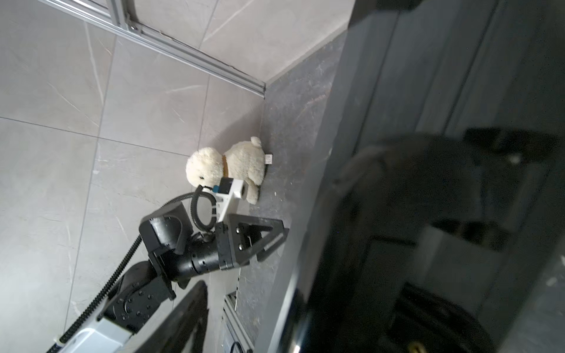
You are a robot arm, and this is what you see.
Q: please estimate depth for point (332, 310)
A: The camera is separated from point (332, 310) by 8.6 centimeters.
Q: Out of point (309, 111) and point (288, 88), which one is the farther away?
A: Ranking point (309, 111) and point (288, 88) by depth, the farther comes out as point (288, 88).
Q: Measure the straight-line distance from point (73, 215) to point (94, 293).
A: The actual distance between point (73, 215) and point (94, 293) is close to 20.4 centimeters.
